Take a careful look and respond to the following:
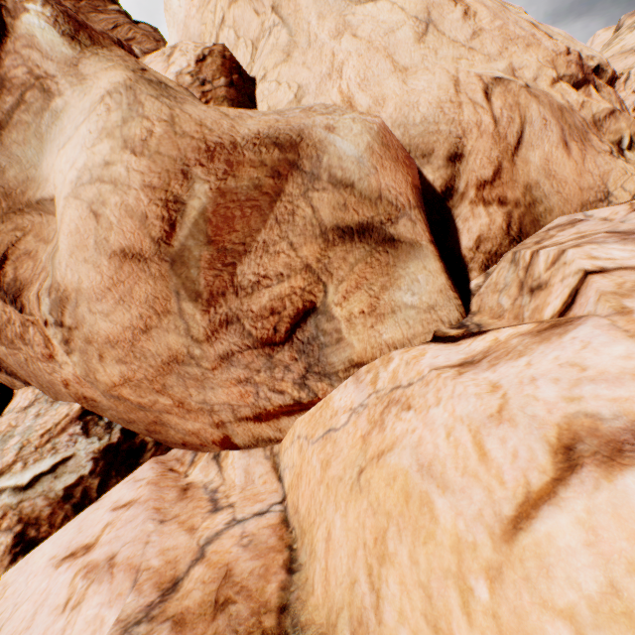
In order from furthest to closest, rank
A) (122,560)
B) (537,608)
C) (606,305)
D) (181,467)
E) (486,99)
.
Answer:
(486,99) → (181,467) → (122,560) → (606,305) → (537,608)

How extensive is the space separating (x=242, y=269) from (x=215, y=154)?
2.05 m

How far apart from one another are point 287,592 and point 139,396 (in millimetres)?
4444

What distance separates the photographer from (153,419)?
6656 millimetres

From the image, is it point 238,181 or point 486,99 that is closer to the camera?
point 238,181

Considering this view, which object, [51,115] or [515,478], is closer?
[515,478]

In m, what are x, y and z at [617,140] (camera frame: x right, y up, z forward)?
(8.41, 4.96, 8.90)

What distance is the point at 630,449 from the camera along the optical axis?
72.6 inches

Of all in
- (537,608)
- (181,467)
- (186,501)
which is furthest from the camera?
(181,467)

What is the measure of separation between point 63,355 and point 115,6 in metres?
39.1

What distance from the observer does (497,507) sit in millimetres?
2211

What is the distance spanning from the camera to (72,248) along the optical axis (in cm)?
537

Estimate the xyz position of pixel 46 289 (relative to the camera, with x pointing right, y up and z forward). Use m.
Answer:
(-5.02, 0.52, 5.88)

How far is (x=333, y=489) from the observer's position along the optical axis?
3887mm

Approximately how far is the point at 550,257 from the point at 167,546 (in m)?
6.94

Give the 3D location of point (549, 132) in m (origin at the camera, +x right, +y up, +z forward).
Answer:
(5.47, 4.37, 7.50)

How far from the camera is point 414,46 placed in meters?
8.47

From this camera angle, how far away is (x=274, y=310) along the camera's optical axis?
18.4 ft

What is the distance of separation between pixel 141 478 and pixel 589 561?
24.5 feet

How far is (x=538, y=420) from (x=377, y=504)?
1.75 meters

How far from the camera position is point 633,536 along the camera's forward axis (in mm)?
1612

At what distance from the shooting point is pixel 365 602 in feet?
9.02

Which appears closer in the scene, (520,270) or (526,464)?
(526,464)
